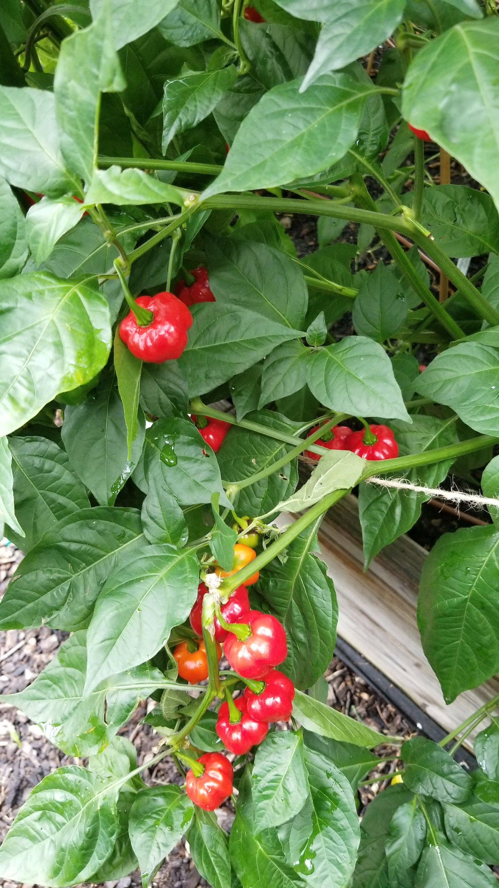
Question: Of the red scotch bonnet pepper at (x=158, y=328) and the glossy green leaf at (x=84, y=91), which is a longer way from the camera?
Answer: The red scotch bonnet pepper

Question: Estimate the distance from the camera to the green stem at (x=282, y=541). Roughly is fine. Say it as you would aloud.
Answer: Four hundred seventy millimetres

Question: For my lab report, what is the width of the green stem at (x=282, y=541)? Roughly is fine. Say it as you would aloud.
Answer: Seven millimetres

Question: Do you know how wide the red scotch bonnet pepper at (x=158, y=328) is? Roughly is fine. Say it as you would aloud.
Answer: Forty millimetres

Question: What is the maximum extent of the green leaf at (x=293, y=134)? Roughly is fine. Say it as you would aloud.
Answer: Ninety-two millimetres

